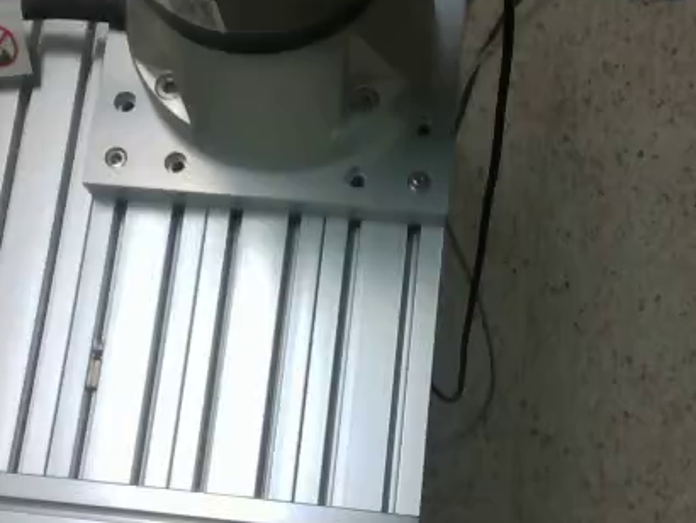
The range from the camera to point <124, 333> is 50.5 cm.
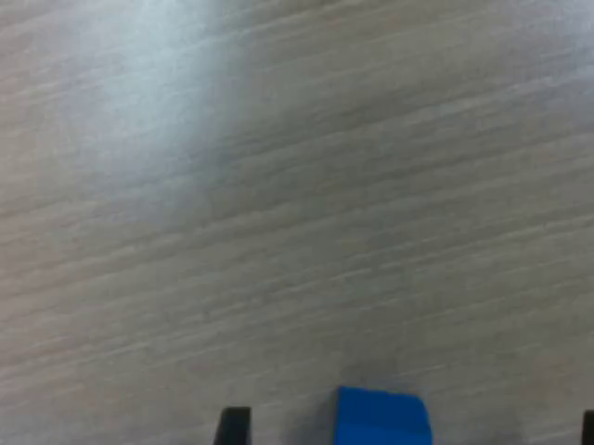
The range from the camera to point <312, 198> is 17.2 cm.
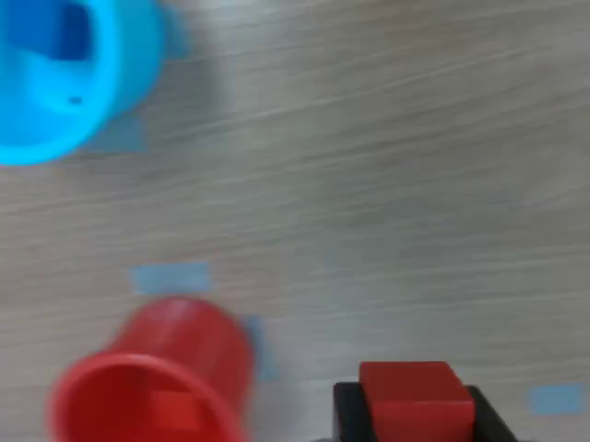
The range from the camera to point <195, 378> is 24.6 cm.
